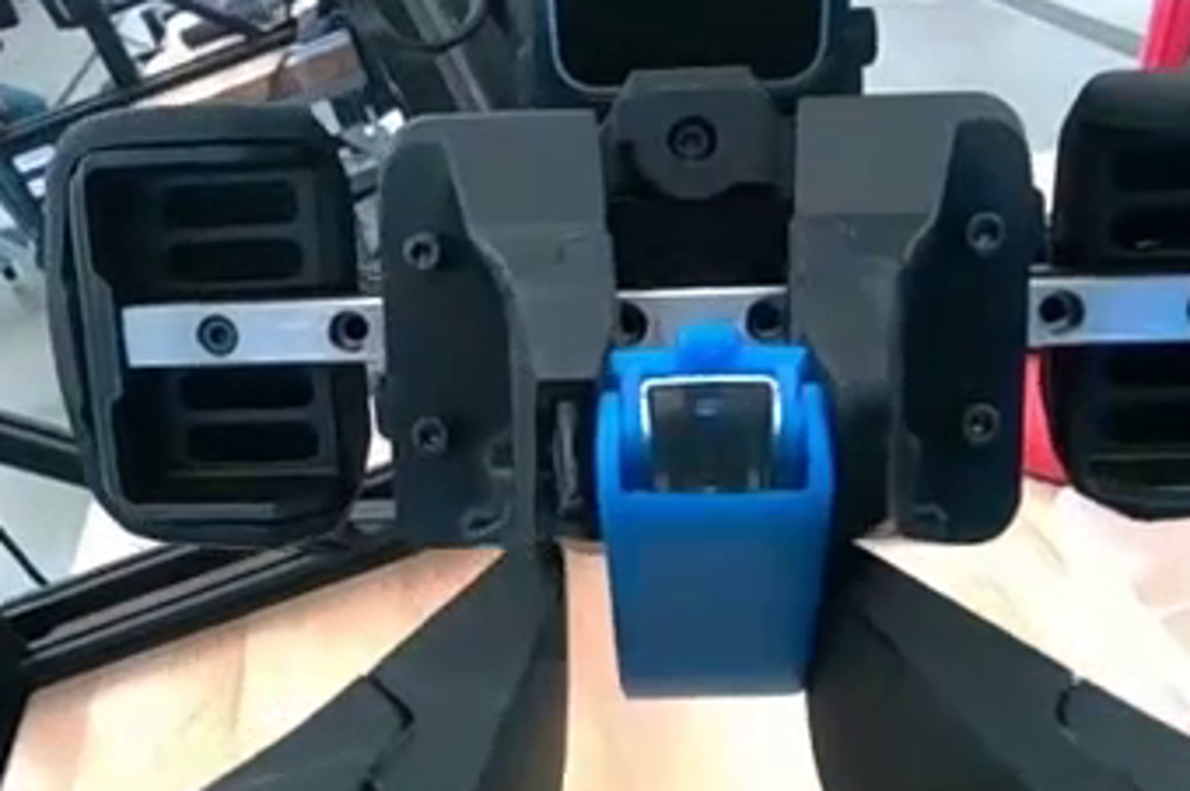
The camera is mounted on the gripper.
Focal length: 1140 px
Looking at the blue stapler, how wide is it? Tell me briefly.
Around 1.8 cm across.
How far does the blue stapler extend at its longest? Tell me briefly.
around 3.2 cm
